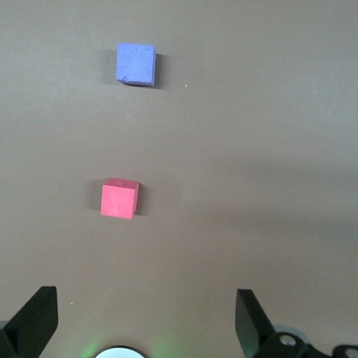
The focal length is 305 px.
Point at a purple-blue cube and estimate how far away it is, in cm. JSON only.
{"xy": [136, 63], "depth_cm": 50.4}
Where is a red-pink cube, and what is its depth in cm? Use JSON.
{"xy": [120, 198], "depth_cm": 56.4}
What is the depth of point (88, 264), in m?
0.67
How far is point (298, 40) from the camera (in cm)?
53.9
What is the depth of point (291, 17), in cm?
53.1
